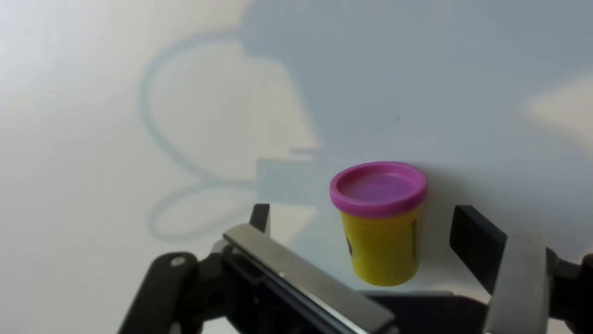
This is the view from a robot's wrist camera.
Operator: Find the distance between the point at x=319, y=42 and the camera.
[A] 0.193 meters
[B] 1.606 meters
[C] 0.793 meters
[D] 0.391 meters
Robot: A
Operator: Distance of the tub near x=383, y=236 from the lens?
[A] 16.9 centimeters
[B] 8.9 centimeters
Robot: A
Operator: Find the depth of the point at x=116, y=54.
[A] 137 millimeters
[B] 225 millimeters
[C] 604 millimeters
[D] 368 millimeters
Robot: B
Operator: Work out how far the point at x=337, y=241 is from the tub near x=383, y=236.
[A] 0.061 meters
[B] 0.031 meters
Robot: A
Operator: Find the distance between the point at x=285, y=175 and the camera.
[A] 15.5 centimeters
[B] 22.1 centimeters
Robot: B
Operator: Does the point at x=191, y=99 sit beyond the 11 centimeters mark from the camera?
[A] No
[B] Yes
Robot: B
